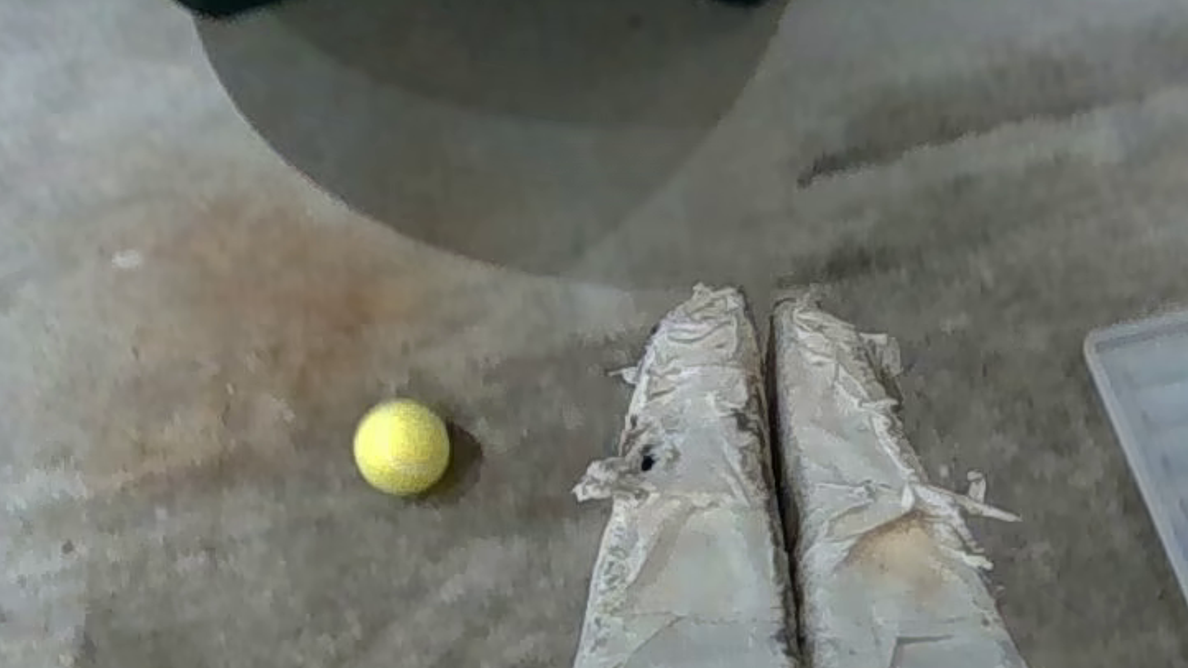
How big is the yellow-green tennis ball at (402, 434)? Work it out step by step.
Real size ≈ 6.7 cm
Endpoints: (402, 400), (402, 496)
Size in pixels = 496 − 400 = 96 px
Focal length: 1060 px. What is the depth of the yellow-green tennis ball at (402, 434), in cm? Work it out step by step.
Depth = focal length × real size / size in pixels = 1060 × 6.7 / 96 = 74.0 cm
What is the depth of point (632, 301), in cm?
82.6
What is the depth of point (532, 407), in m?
0.80
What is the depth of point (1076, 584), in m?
0.69
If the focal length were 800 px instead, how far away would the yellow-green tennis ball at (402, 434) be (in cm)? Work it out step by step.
Depth = focal length × real size / size in pixels = 800 × 6.7 / 96 = 55.8 cm
